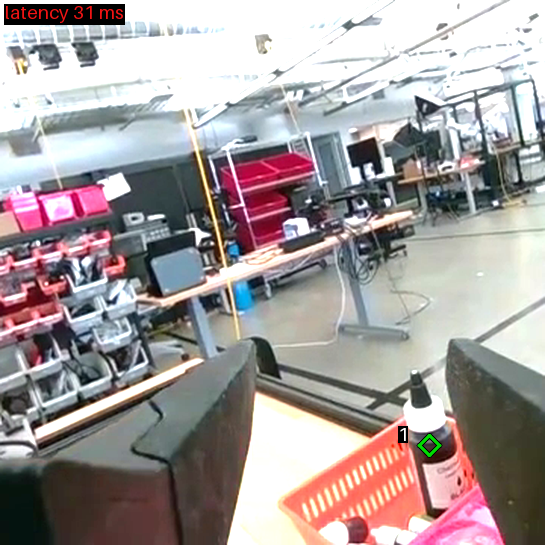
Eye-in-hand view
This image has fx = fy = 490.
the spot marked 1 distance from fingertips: 0.259 m
